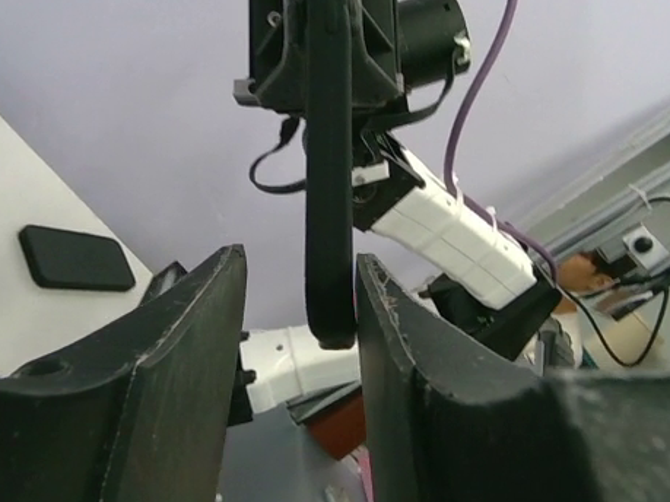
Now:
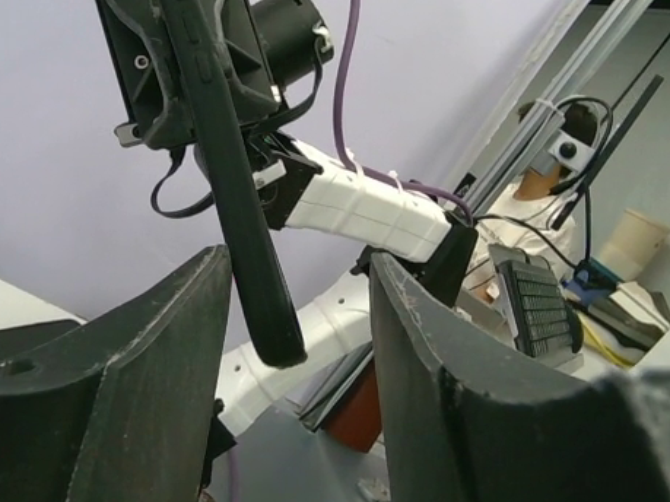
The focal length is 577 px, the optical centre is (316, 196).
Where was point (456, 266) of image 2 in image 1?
[527, 324]
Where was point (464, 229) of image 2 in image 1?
[549, 289]
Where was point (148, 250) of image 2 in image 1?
[204, 197]
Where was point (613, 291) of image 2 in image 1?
hidden
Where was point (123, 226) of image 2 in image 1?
[189, 167]
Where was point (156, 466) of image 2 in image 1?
on the gripper
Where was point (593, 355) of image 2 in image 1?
hidden
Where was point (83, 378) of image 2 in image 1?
on the gripper
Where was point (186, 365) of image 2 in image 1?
on the gripper
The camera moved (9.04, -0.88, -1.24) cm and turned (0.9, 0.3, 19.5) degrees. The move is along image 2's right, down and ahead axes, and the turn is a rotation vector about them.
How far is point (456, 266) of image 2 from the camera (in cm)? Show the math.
In image 1: (527, 324)
Lens distortion: small
Corrected for the turn = (527, 324) rotated by (-0.9, -0.3, -19.5) degrees = (556, 256)
Disparity in x = 556 - 456 = 100 px
Pixels from centre = 556 - 316 = 240 px
Depth = (focal length * move right - pixels from centre * move ahead) / disparity = (577 * 9.04 - 240 * (-1.24)) / 100 = (5216.08 - (-297.6)) / 100 = 5513.68 / 100 = 55.1 cm
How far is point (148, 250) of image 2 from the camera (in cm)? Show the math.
In image 1: (204, 197)
Lens distortion: small
Corrected for the turn = (204, 197) rotated by (-0.9, -0.3, -19.5) degrees = (209, 244)
Disparity in x = 209 - 148 = 61 px
Pixels from centre = 209 - 316 = -107 px
Depth = (focal length * move right - pixels from centre * move ahead) / disparity = (577 * 9.04 - (-107) * (-1.24)) / 61 = (5216.08 - 132.68) / 61 = 5083.4 / 61 = 83.3 cm
